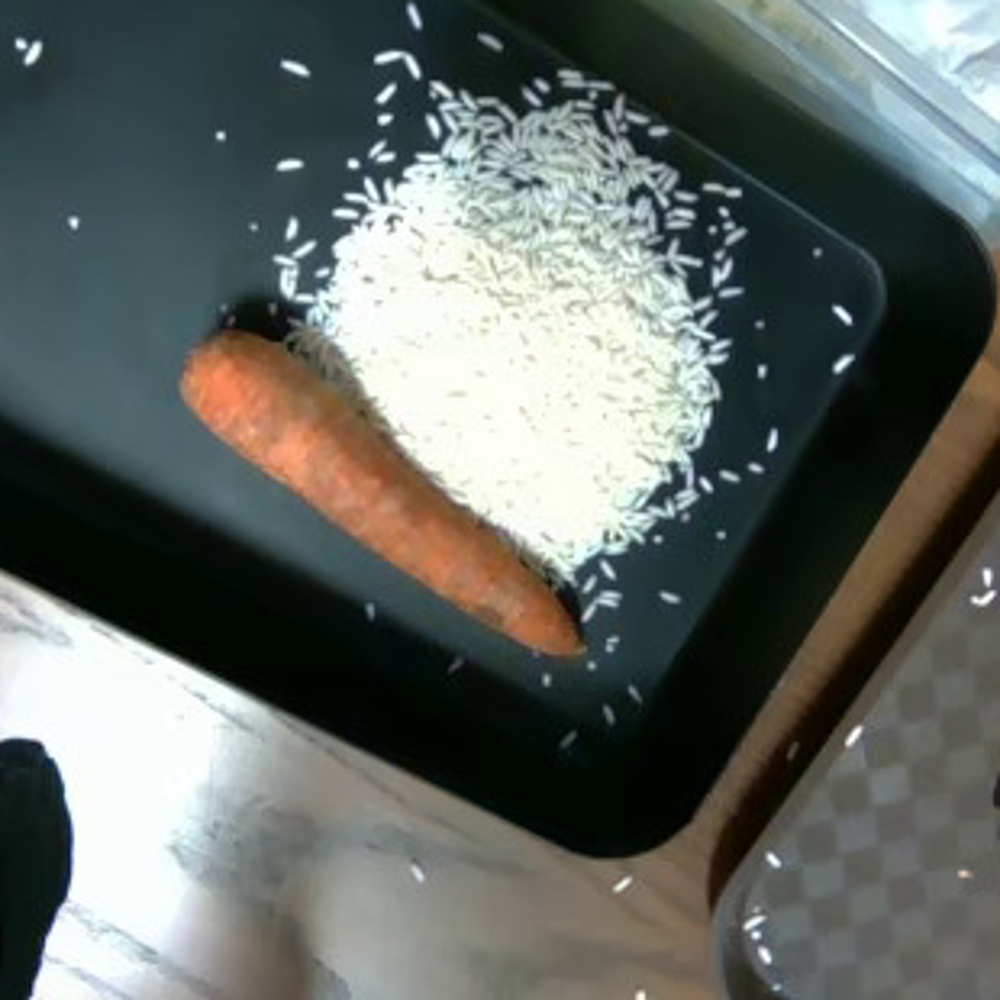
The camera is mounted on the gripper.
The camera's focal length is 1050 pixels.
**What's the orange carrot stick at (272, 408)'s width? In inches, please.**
That'd be about 0.9 inches.

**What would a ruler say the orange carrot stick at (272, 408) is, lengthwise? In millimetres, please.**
Around 127 millimetres, longest side.

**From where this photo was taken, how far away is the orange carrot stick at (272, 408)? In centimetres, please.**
Its depth is about 25.2 centimetres.

